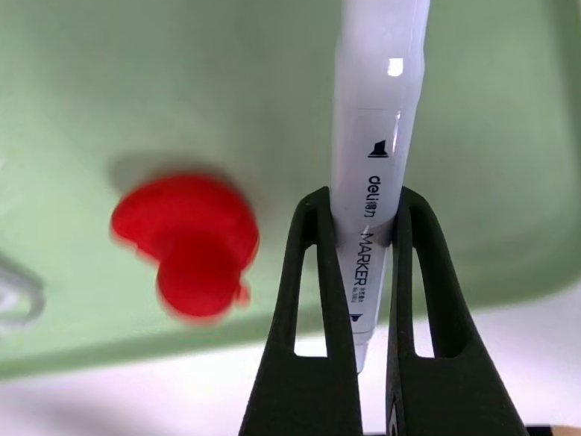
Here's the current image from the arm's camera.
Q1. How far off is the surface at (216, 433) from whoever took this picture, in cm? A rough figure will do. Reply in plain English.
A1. The range from the camera to the surface at (216, 433) is 36 centimetres.

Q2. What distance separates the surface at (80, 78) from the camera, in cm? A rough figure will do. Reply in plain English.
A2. Relative to the camera, the surface at (80, 78) sits at a depth of 15 centimetres.

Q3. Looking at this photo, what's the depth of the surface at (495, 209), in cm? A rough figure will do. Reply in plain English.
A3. From the viewpoint of this photo, the surface at (495, 209) is 16 centimetres away.

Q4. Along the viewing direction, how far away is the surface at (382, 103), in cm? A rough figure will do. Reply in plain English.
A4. Along the camera's viewing axis, the surface at (382, 103) is 9 centimetres out.

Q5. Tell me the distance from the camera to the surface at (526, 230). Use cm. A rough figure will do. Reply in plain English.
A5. The surface at (526, 230) is at a depth of 16 centimetres.

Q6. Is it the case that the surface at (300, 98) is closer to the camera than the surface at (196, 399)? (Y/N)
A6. Y

